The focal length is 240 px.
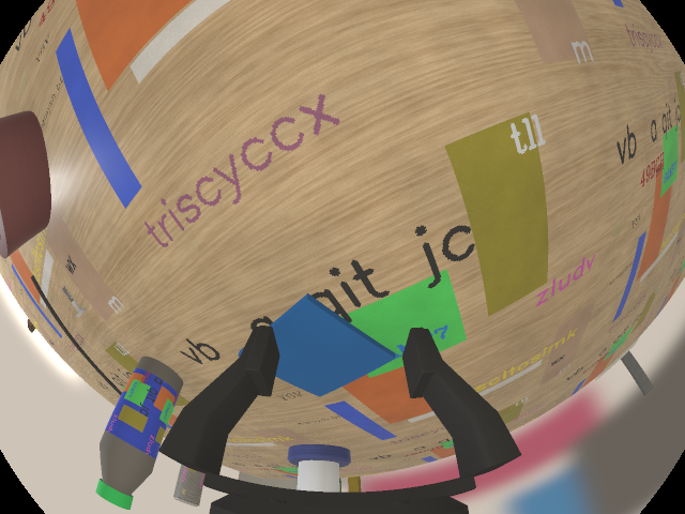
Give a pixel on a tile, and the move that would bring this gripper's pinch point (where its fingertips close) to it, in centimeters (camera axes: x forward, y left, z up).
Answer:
(323, 348), offset (2.4, 1.0, -1.2)

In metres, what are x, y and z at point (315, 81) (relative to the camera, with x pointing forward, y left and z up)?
(0.073, 0.010, 0.063)

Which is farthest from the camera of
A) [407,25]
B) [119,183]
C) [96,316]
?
[96,316]

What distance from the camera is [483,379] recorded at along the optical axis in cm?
17.9

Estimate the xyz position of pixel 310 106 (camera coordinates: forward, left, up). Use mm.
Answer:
(77, 12, 55)

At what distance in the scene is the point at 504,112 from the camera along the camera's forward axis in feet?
0.25

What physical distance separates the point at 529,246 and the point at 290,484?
1632 millimetres

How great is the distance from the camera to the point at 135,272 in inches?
4.42

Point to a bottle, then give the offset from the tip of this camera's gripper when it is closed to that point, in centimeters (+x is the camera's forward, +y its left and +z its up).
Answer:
(142,425), offset (-0.2, 15.2, -8.7)

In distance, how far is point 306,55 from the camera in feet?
0.22

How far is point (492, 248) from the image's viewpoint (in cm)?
10.9

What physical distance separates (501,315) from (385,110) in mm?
141

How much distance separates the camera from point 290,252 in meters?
0.11

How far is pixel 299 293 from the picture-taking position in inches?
4.73

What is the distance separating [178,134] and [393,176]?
0.304 ft

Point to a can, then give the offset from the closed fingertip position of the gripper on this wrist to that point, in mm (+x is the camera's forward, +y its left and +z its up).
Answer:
(191,483), offset (137, 281, -380)

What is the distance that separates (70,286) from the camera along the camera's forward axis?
4.69 inches

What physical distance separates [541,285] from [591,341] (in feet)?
0.69

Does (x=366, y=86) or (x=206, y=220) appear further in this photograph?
(x=206, y=220)

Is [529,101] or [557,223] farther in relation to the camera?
[557,223]
